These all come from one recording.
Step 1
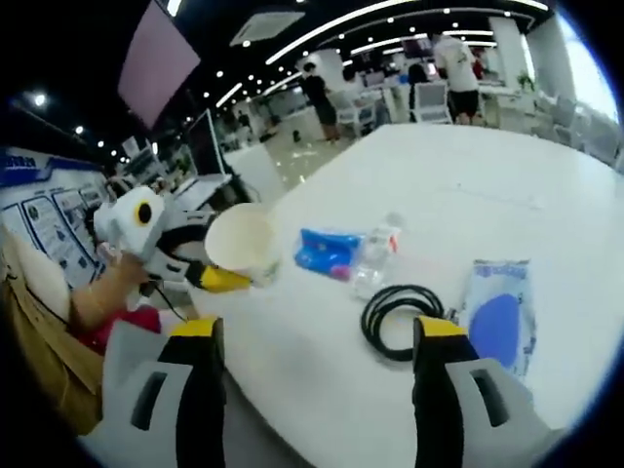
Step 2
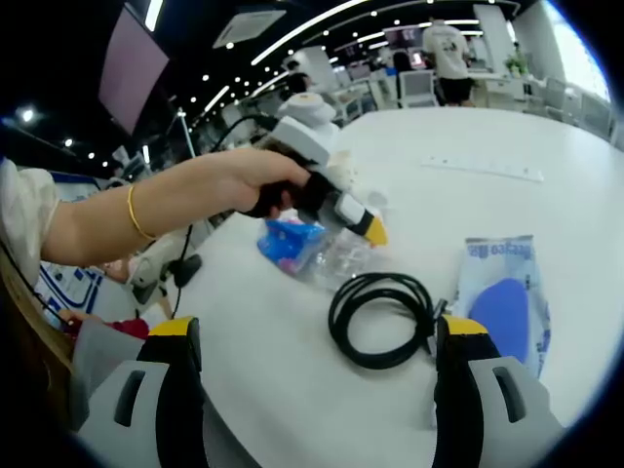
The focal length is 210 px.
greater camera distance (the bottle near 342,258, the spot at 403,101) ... spot at 403,101
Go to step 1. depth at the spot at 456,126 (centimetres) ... 71.8
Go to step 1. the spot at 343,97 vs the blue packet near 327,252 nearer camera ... blue packet near 327,252
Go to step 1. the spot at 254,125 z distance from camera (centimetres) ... 465.7
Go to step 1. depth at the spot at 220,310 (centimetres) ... 37.3
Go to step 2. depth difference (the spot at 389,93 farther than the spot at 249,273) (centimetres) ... 334.0
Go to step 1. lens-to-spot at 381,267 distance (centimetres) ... 28.0
